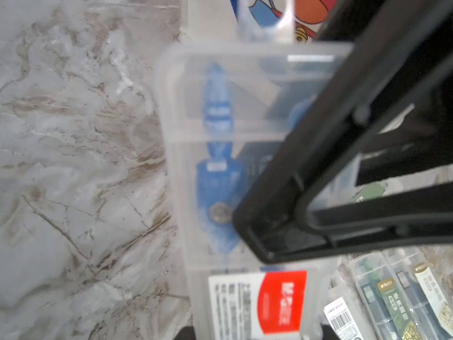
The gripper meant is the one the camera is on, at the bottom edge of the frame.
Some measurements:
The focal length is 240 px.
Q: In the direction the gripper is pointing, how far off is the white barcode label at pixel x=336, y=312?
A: about 0.106 m
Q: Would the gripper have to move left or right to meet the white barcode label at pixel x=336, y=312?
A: right
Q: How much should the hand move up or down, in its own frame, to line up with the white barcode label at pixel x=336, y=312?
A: 0.112 m down
